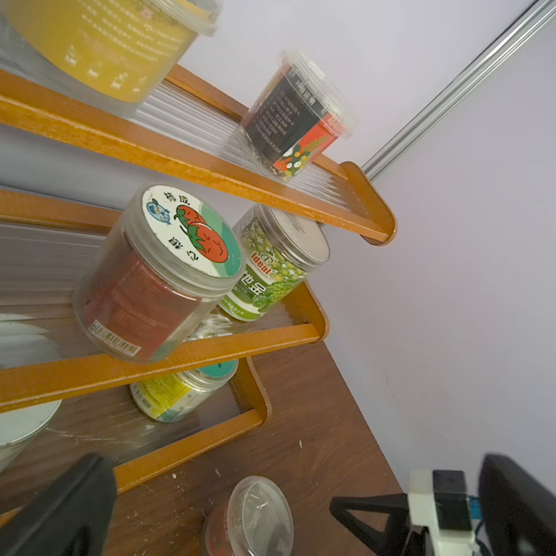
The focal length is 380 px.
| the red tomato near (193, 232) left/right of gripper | Left. |
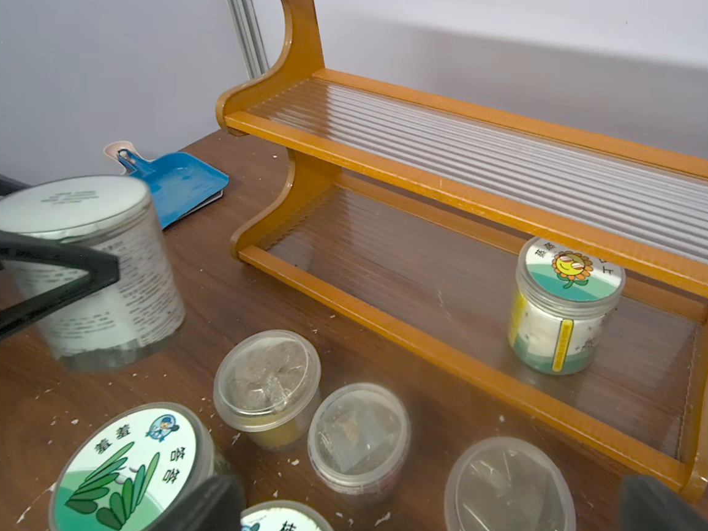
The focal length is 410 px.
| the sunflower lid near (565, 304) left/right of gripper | Right. |
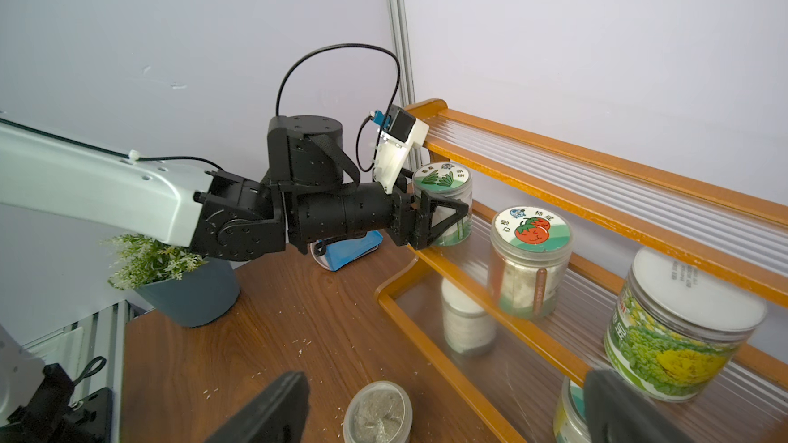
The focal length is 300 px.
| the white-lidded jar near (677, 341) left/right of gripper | Right. |
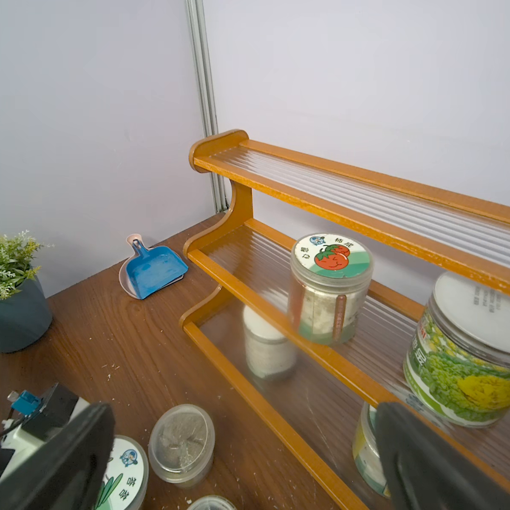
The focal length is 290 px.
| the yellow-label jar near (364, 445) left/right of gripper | Right. |
